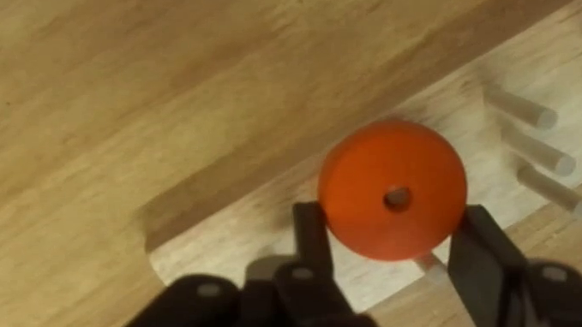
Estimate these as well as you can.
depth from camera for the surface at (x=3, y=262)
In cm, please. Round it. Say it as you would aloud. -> Eighteen centimetres
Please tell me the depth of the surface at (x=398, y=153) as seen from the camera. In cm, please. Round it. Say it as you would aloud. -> Sixteen centimetres
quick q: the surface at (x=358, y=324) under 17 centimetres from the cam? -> Yes
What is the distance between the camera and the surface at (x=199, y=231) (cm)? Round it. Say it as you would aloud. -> Seventeen centimetres
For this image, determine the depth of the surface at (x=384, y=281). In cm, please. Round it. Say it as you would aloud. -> Nineteen centimetres
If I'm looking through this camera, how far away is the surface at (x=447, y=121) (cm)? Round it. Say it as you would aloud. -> Eighteen centimetres
